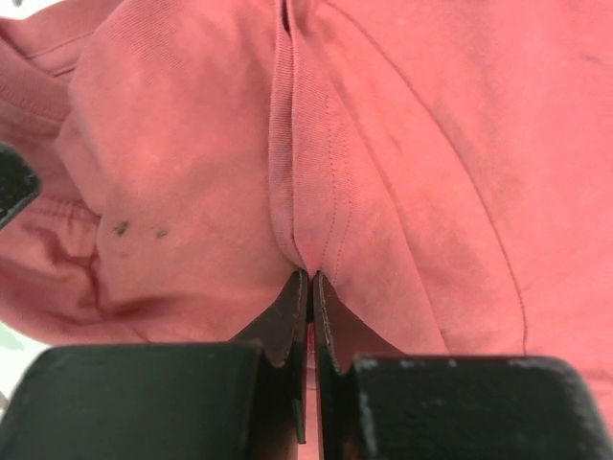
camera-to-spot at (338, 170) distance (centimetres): 13.7
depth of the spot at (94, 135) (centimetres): 12.2
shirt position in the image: (192, 144)
